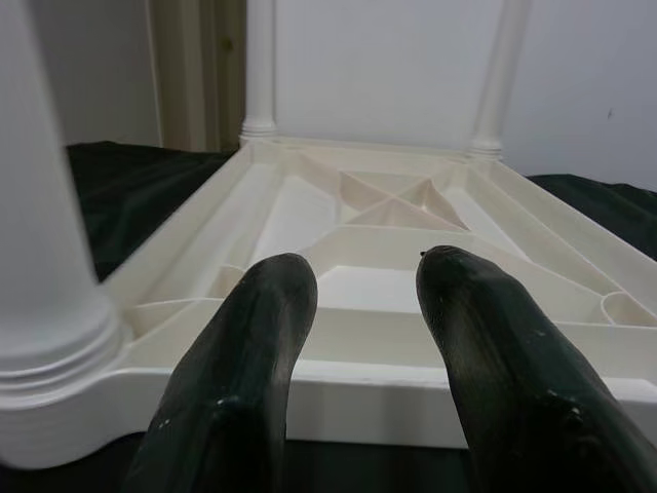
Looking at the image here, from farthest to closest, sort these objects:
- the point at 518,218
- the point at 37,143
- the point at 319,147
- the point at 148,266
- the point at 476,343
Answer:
the point at 319,147 → the point at 518,218 → the point at 148,266 → the point at 37,143 → the point at 476,343

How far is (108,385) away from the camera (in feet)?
0.521

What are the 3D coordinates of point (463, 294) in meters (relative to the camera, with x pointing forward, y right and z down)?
(0.078, 0.024, 0.009)

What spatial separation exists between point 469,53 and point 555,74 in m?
0.127

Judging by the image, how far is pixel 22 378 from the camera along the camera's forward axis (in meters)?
0.146

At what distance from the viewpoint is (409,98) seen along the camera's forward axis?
0.583m

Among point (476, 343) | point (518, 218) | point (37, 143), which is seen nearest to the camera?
point (476, 343)

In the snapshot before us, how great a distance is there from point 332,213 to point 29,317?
0.278m

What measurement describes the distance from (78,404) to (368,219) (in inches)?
10.07

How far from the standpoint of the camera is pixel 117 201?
1.320 feet

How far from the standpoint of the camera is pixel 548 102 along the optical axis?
0.587m

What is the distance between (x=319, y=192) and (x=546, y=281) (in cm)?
25.4

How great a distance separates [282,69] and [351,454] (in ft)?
1.732

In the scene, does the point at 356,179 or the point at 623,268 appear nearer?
the point at 623,268

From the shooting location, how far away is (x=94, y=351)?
160 millimetres

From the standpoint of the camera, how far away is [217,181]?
16.08 inches

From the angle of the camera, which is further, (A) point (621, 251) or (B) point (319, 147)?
(B) point (319, 147)

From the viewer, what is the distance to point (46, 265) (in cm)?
15.0

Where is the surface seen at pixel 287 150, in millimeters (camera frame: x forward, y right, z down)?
(543, -58, -122)

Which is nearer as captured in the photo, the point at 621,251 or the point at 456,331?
the point at 456,331

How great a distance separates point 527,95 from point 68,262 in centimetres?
60.7

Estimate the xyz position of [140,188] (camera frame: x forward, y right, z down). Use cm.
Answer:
(44.5, -20.6, -6.0)

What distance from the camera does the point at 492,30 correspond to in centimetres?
54.6
